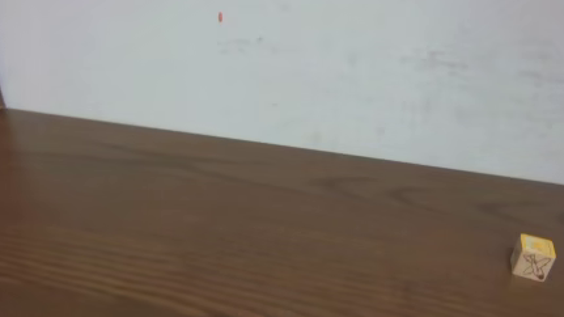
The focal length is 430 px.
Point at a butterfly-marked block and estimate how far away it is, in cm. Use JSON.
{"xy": [534, 254], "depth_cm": 38.9}
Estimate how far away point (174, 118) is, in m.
0.629
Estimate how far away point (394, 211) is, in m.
0.486
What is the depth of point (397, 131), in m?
0.586
